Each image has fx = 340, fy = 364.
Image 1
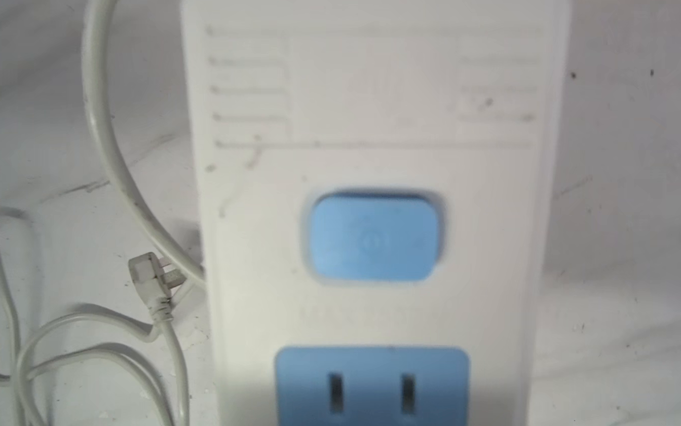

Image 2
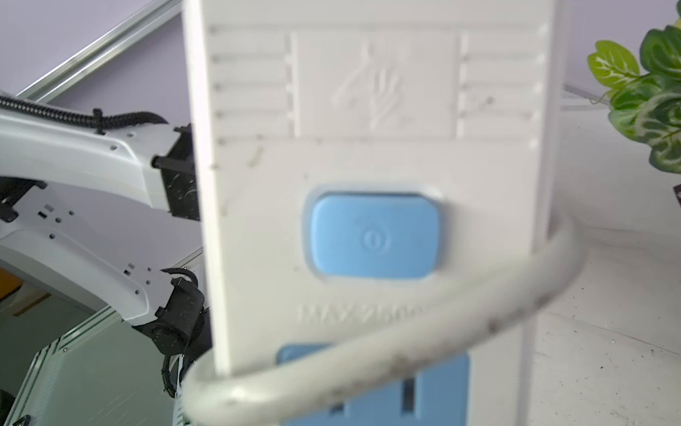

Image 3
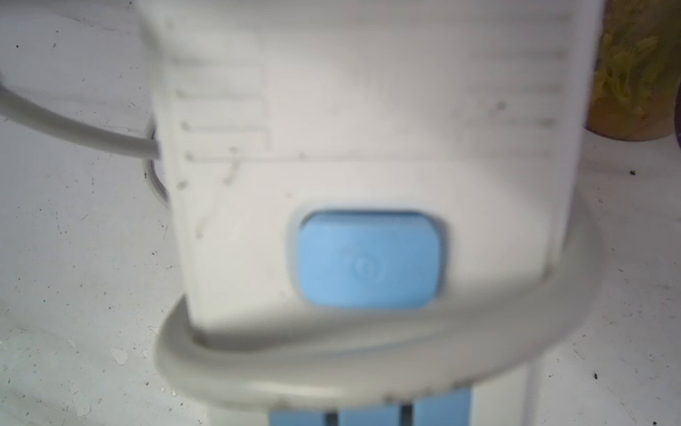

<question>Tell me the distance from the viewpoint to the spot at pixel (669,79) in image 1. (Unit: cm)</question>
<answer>21.8 centimetres</answer>
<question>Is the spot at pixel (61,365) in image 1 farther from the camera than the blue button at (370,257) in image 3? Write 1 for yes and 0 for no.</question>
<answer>1</answer>
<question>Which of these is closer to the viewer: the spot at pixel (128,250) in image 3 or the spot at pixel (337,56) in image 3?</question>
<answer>the spot at pixel (337,56) in image 3</answer>
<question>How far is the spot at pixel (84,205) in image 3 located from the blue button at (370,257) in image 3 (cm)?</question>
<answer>37.4 centimetres</answer>
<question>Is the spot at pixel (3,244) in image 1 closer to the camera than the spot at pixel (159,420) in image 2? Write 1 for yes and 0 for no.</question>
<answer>1</answer>
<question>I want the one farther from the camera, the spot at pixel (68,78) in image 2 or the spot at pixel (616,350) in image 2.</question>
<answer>the spot at pixel (68,78) in image 2</answer>
